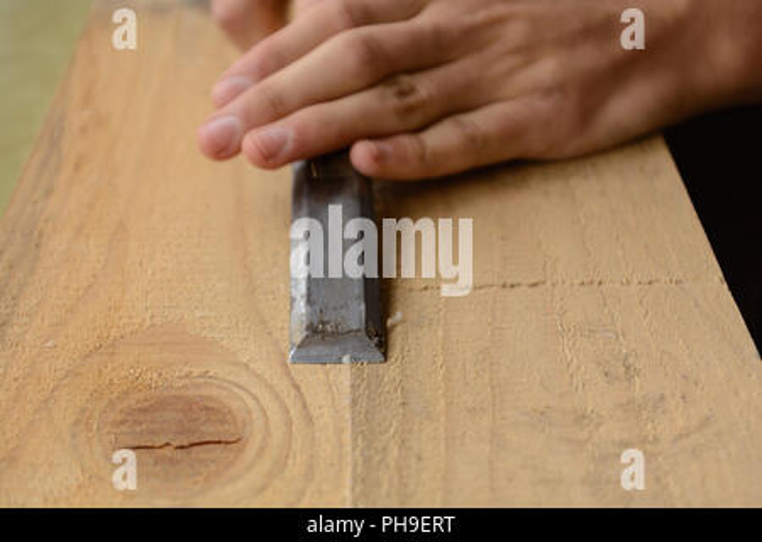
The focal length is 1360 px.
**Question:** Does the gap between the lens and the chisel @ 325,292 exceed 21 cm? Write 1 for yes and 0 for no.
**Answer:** 1

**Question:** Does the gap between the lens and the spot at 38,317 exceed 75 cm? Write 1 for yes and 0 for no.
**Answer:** 0

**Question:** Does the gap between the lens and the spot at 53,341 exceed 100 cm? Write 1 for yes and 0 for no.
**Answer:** 0

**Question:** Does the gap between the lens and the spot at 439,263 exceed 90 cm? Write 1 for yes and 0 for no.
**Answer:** 0

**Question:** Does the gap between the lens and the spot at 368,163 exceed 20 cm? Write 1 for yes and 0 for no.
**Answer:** 1

